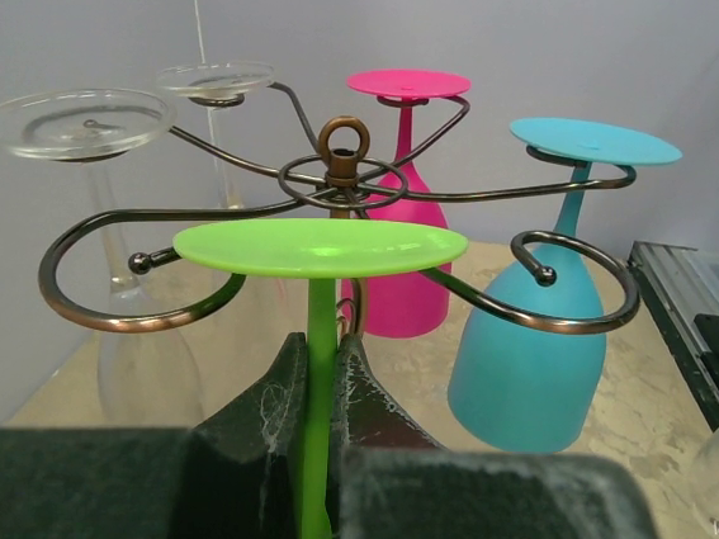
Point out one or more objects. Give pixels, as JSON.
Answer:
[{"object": "wine glass rack", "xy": [344, 159]}]

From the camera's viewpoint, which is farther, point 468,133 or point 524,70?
point 468,133

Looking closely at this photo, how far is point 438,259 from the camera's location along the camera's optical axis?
11.1 centimetres

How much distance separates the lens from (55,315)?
1.782 feet

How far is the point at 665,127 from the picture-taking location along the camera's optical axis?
0.72 meters

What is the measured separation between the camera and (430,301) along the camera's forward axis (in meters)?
0.35

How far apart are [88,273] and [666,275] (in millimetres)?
817

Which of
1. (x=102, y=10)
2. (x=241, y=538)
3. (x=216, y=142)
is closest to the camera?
(x=241, y=538)

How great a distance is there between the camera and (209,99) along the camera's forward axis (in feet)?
0.86

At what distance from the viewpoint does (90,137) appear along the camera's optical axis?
193mm

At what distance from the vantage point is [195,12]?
75.6cm

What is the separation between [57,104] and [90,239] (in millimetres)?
427

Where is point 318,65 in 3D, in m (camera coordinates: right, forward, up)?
(-0.064, 0.766, 0.320)

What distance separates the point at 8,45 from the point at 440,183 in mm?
603

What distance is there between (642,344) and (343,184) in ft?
1.86

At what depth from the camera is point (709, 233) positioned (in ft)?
2.62

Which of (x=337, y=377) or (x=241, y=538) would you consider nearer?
(x=241, y=538)

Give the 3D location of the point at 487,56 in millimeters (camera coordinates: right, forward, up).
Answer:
(187, 714, 311)
